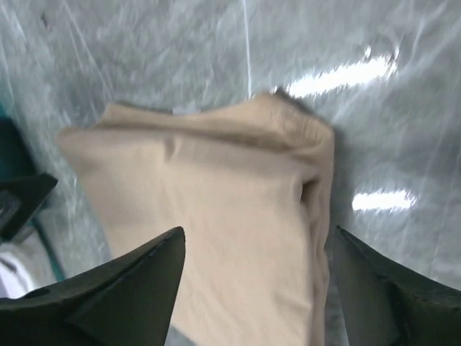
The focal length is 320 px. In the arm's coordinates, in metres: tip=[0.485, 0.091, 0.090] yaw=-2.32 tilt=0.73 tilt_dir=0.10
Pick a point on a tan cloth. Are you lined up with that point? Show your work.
Tan cloth: at (238, 174)
Where the gripper would land if lowered straight down: (292, 209)
Error right in the picture ≈ -0.037 m
Error up in the picture ≈ 0.013 m
Picture right, in the arm's axes = (cos(yaw), sin(yaw)) = (cos(-2.32), sin(-2.32)) = (-0.681, -0.732)
Picture up, in the arm's axes = (-sin(yaw), cos(yaw)) = (0.732, -0.681)
Move = error right × picture right + error up × picture up = -0.037 × (-0.681, -0.732) + 0.013 × (0.732, -0.681) = (0.035, 0.018) m
New position = tip + move = (0.485, 0.091) + (0.035, 0.018) = (0.520, 0.109) m
Distance to move = √(0.035² + 0.018²) = 0.039 m
Lined up (within 0.02 m)? 0.039 ≥ 0.02, so no
